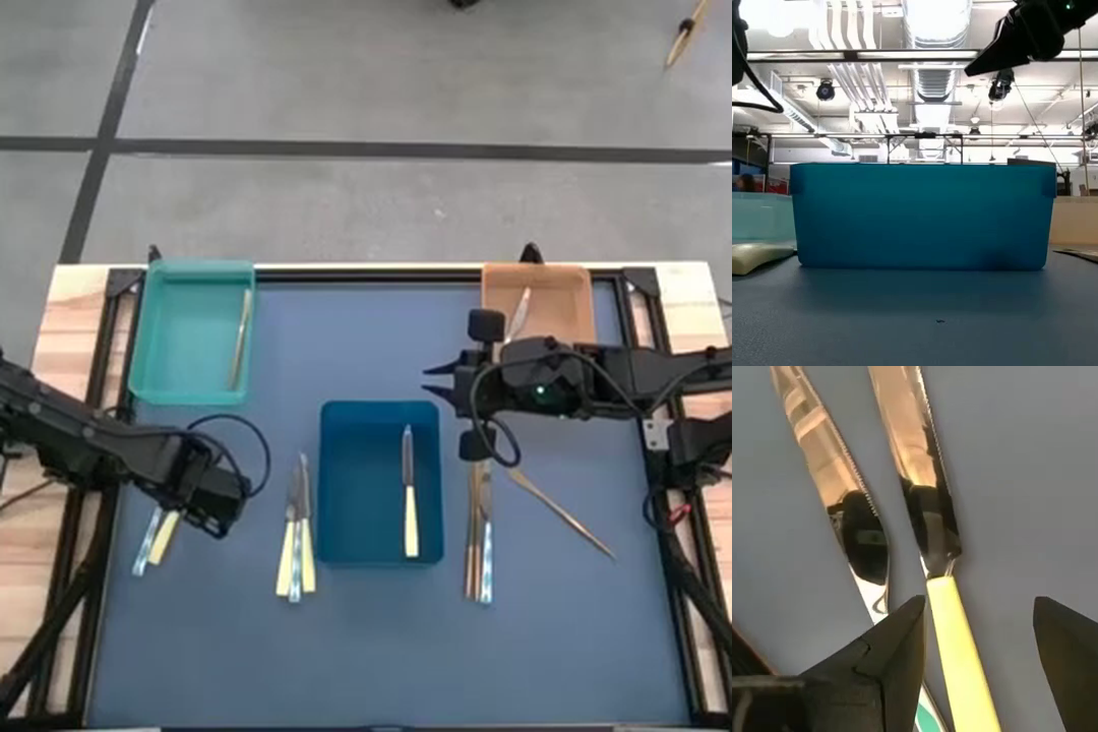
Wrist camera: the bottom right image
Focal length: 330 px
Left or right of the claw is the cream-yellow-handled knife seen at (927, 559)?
left
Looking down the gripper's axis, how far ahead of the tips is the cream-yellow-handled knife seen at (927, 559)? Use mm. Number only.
10
